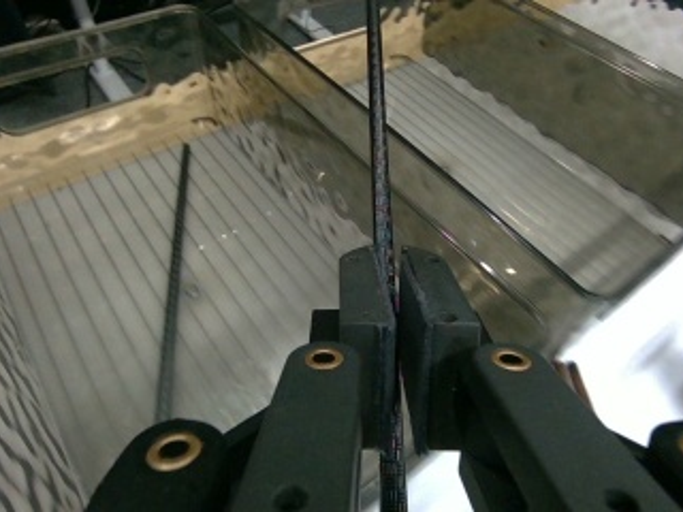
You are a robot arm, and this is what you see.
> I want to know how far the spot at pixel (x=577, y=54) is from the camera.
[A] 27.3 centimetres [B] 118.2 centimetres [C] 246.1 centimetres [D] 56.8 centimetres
A
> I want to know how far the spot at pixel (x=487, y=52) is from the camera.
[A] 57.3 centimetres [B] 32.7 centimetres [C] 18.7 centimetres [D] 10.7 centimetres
B
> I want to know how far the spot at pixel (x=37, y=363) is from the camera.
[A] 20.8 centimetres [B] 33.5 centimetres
A
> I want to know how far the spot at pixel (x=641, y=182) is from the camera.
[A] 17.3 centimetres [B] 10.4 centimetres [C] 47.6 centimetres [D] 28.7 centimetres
D
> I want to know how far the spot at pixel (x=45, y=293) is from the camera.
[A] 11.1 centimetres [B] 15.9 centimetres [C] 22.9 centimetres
C
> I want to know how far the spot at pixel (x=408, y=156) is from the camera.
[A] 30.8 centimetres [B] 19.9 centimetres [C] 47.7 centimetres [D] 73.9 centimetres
B
